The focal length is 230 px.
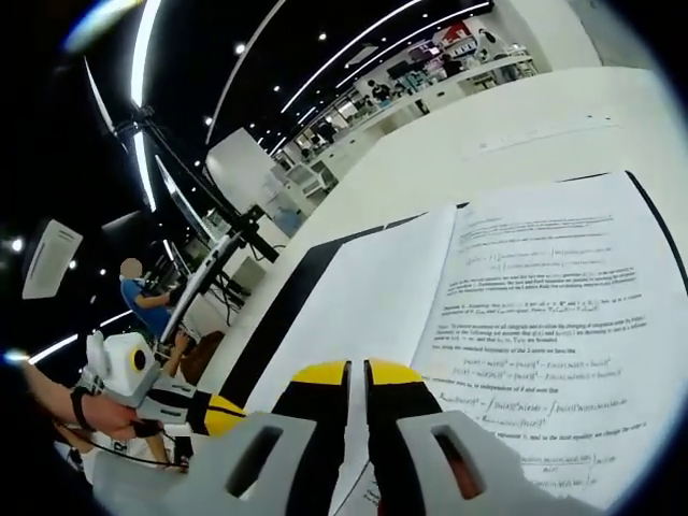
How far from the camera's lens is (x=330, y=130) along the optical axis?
14.001 feet

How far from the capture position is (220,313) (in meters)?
1.344

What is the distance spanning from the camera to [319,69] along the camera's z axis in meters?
3.711

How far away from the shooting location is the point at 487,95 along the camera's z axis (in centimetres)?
46.9

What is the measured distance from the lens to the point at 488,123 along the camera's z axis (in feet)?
1.041

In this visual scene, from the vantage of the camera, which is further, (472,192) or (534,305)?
(472,192)

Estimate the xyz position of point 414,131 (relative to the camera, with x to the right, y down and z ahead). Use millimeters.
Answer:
(195, -414, 612)

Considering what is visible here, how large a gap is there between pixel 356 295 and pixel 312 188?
314.1 centimetres

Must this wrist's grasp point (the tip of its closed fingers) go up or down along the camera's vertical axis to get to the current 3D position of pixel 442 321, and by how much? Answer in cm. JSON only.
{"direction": "up", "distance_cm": 2.5}

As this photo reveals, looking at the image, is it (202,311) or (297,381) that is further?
(202,311)

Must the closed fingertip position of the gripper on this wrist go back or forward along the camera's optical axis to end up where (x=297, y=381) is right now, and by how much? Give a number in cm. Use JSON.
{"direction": "back", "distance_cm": 5.1}

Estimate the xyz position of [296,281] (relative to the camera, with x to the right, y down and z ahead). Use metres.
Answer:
(-0.091, 0.029, 0.359)

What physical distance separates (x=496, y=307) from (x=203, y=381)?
504 mm

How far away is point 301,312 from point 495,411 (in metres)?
0.239

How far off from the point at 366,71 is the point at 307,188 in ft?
12.876

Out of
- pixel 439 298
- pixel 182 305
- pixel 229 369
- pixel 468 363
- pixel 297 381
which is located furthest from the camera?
pixel 182 305

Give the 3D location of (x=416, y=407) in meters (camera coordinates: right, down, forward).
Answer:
(0.024, 0.054, 0.070)

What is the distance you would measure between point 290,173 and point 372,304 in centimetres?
335.7

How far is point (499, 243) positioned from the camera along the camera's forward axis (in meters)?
0.138

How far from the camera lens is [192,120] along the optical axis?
2498 mm

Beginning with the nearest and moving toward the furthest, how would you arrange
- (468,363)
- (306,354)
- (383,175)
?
1. (468,363)
2. (306,354)
3. (383,175)

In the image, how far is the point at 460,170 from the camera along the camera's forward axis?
0.872 feet

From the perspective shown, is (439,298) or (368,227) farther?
(368,227)

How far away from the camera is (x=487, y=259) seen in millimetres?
138

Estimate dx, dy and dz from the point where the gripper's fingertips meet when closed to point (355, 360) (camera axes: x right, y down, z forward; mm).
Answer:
(-2, 12, 34)

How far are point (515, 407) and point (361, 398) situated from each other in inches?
3.73

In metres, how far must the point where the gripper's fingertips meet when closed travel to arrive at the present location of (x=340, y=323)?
0.083
